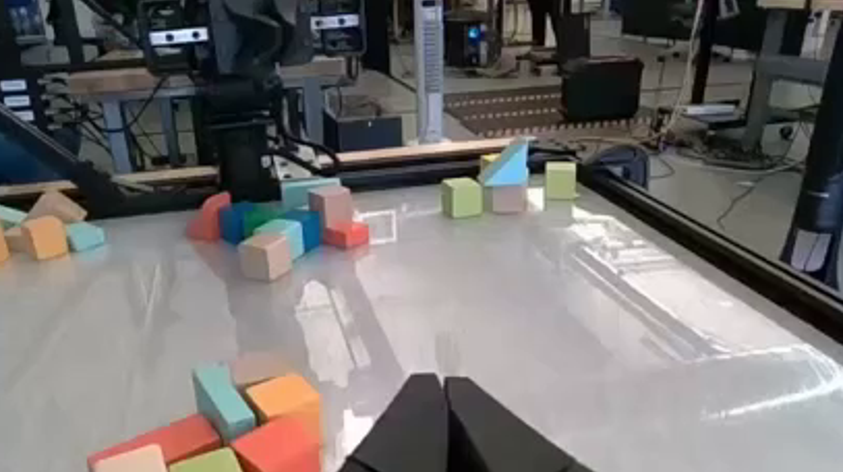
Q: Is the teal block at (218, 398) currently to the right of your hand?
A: Nope.
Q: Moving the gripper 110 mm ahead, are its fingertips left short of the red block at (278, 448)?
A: Yep.
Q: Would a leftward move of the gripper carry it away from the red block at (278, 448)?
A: Nope.
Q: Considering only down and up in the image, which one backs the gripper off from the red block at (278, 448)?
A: up
